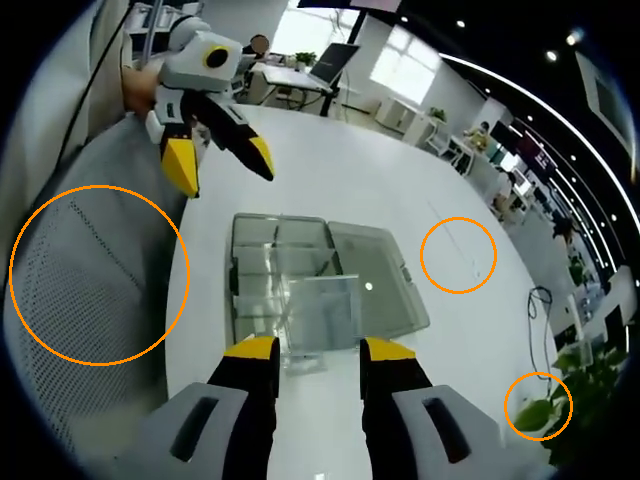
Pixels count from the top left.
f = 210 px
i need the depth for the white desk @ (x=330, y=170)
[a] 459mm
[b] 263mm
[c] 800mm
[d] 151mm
a
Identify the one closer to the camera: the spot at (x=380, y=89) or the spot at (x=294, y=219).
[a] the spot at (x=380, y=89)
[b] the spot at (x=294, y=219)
b
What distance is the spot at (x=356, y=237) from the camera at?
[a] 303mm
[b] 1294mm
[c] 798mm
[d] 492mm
a
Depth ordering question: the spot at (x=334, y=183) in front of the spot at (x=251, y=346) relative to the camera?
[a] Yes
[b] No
b
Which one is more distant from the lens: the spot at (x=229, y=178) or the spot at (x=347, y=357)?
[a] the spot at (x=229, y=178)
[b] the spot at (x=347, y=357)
a
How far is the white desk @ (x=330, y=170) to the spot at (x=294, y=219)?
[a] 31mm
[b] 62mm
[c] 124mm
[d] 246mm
d
